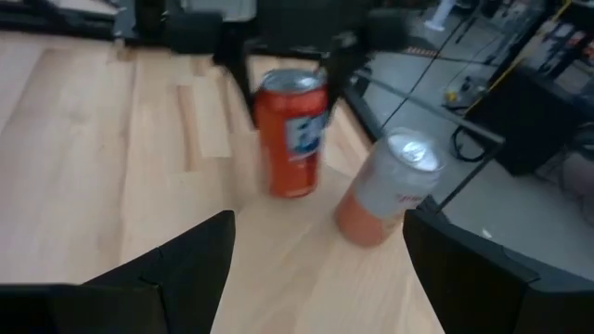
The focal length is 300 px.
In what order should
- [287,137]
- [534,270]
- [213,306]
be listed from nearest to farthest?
[534,270], [213,306], [287,137]

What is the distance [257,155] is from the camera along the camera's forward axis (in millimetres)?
455

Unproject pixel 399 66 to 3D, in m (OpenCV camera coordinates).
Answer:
(1.068, -1.051, 3.056)

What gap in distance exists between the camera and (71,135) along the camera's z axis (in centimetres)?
39.1

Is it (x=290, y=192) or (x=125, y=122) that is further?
(x=125, y=122)

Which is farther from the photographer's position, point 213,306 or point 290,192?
point 290,192

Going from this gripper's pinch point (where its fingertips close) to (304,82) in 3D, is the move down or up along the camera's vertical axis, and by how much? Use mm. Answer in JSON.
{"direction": "up", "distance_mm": 95}

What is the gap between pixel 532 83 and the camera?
75.60 inches

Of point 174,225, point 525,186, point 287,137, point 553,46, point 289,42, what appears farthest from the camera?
point 553,46

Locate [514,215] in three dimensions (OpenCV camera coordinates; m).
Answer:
(1.346, 0.283, 1.825)

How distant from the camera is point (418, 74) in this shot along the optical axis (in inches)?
119.17

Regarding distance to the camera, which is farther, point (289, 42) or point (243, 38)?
point (243, 38)

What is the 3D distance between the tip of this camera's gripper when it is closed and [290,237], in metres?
0.22

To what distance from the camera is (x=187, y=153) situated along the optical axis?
421 millimetres

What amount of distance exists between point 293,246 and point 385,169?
0.401 feet

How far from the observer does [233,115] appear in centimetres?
50.5

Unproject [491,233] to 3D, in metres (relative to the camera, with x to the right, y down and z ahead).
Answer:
(1.099, 0.357, 1.669)

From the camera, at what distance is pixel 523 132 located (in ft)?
6.53

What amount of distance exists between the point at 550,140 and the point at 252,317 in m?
2.34

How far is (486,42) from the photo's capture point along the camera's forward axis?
407.5 centimetres

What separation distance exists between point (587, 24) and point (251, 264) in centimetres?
294.5

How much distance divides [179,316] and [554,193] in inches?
109.03

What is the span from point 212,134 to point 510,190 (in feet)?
7.25

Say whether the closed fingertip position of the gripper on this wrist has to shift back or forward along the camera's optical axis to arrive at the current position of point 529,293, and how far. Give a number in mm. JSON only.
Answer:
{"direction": "back", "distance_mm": 53}

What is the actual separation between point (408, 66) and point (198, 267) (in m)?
3.45

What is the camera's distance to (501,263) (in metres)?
0.07

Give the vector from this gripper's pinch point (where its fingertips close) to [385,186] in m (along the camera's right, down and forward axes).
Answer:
(0.073, -0.003, 0.167)
